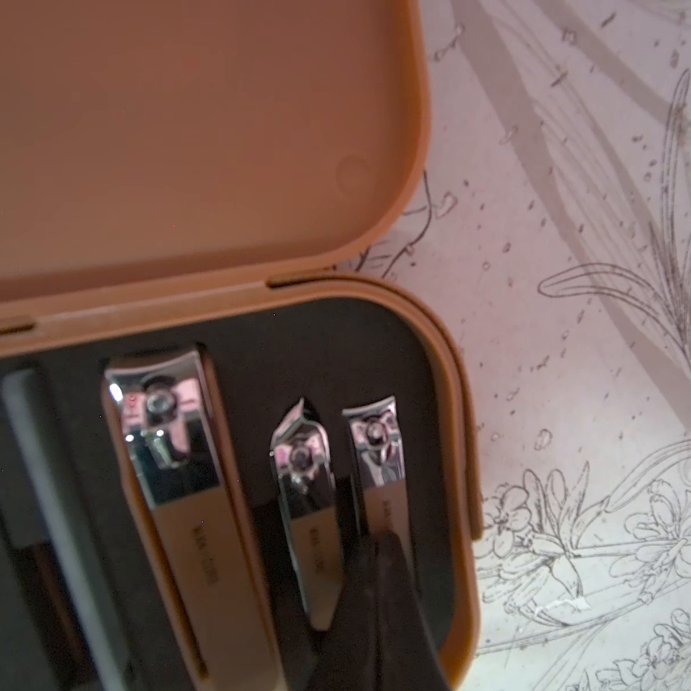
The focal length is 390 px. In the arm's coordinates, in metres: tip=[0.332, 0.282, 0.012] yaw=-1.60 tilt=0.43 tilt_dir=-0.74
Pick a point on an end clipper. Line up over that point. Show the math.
End clipper: pixel (378, 455)
Going straight down, the gripper lands at: (368, 534)
Offset right in the image ≈ -0.002 m
Offset up in the image ≈ 0.028 m
Image right, in the arm's axes = (cos(yaw), sin(yaw)) = (cos(-1.60), sin(-1.60)) = (-0.029, -1.000)
Image up, in the arm's axes = (-sin(yaw), cos(yaw)) = (1.000, -0.029)
Move = offset right × image right + offset up × image up = -0.002 × (-0.029, -1.000) + 0.028 × (1.000, -0.029) = (0.028, 0.001) m
Goal = tip + move = (0.332, 0.282) + (0.028, 0.001) = (0.360, 0.283) m
Distance to move = √(0.028² + 0.001²) = 0.028 m
Lined up before moving (within 0.02 m)? 0.028 ≥ 0.02, so no
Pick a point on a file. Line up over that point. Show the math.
File: pixel (41, 455)
Going straight down, the gripper lands at: (368, 534)
Offset right in the image ≈ -0.064 m
Offset up in the image ≈ 0.033 m
Image right, in the arm's axes = (cos(yaw), sin(yaw)) = (cos(-1.60), sin(-1.60)) = (-0.029, -1.000)
Image up, in the arm's axes = (-sin(yaw), cos(yaw)) = (1.000, -0.029)
Move = offset right × image right + offset up × image up = -0.064 × (-0.029, -1.000) + 0.033 × (1.000, -0.029) = (0.035, 0.063) m
Goal = tip + move = (0.332, 0.282) + (0.035, 0.063) = (0.367, 0.345) m
Distance to move = √(0.035² + 0.063²) = 0.072 m
Lined up before moving (within 0.02 m)? 0.072 ≥ 0.02, so no
